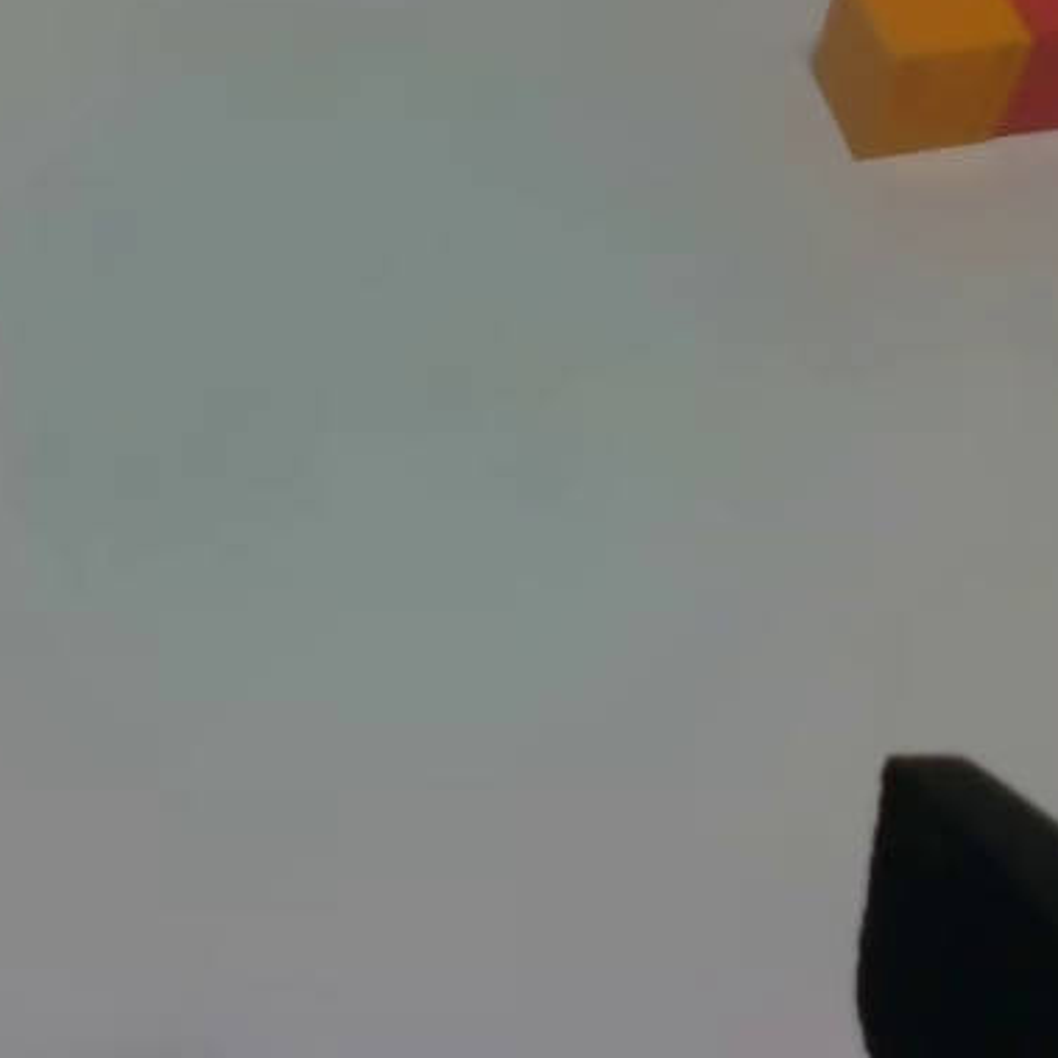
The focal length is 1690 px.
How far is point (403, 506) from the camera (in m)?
0.385
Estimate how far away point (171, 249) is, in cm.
43.6
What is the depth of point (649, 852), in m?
0.334
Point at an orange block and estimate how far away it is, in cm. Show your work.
Location: (925, 46)
Endpoints: (813, 66), (1032, 35)
Span in pixels = √((1032 - 813)² + (66 - 35)²) = 221 px
Physical span ≈ 5.7 cm
Depth = focal length × physical span / span in pixels = 1690 × 5.7 / 221 = 43.6 cm
